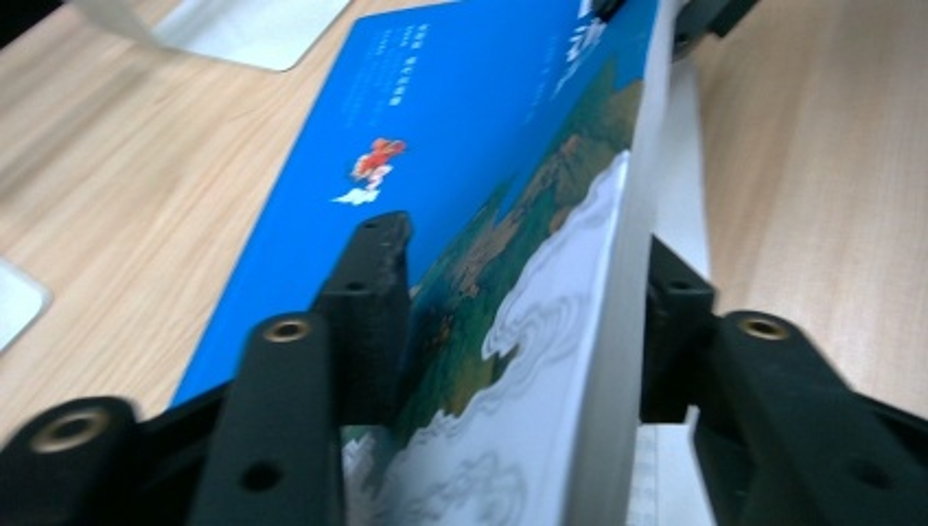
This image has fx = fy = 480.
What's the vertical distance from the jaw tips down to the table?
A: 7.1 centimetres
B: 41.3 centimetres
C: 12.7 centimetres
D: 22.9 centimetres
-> A
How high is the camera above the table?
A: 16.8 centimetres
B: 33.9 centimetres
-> A
